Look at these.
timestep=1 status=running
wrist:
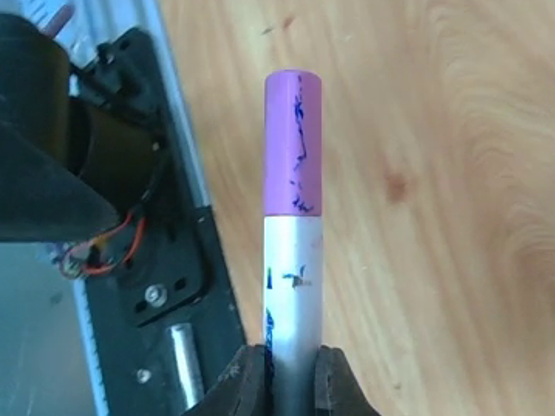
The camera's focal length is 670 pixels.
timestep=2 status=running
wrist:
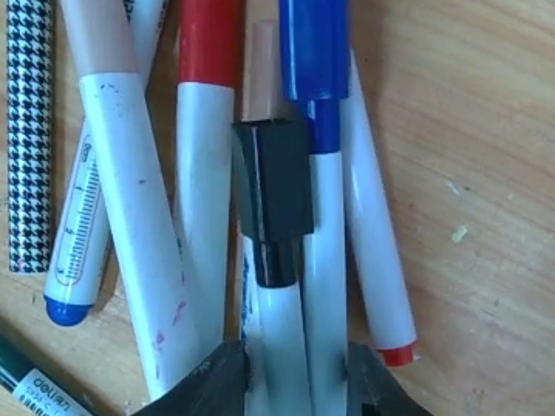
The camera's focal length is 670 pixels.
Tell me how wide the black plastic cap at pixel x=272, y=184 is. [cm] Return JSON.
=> {"result_cm": 1.4}
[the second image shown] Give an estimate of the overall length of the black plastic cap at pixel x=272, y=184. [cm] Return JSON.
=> {"result_cm": 3.3}
